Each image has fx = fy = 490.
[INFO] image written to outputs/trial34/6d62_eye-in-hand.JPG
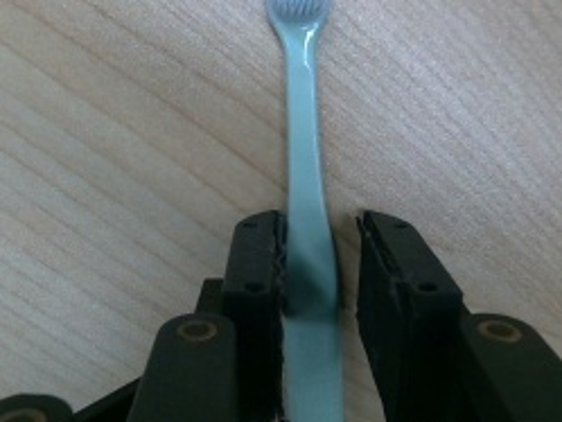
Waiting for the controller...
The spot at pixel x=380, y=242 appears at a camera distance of 83 millimeters.
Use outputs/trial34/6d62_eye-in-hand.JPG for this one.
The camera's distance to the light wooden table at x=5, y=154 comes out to 107 millimeters.
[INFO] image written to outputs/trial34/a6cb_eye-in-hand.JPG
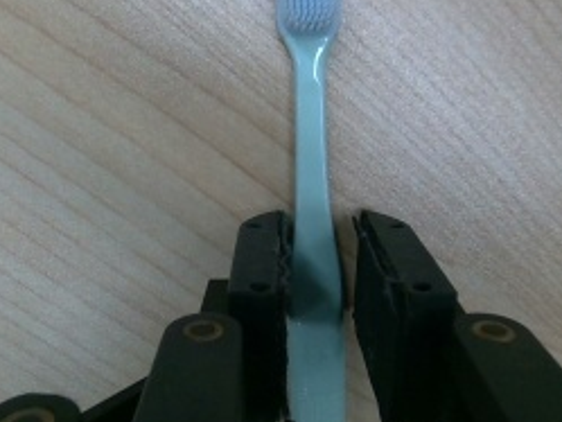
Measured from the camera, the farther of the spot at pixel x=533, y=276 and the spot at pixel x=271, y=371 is the spot at pixel x=533, y=276.
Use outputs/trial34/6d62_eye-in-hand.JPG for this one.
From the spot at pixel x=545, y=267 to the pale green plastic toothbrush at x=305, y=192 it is 57 millimeters.
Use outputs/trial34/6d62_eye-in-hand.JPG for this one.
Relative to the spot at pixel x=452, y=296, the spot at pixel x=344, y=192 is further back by 37 millimeters.
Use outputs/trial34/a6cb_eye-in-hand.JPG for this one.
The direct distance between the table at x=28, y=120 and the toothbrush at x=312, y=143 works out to 59 millimeters.
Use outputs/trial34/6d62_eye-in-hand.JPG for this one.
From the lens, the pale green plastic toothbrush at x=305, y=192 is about 102 millimeters away.
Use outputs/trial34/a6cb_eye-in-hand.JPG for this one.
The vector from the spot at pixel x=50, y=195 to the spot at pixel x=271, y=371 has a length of 64 millimeters.
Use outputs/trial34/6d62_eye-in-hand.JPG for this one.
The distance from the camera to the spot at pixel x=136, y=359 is 116 millimeters.
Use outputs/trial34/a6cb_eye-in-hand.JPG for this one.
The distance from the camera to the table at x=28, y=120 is 101 millimeters.
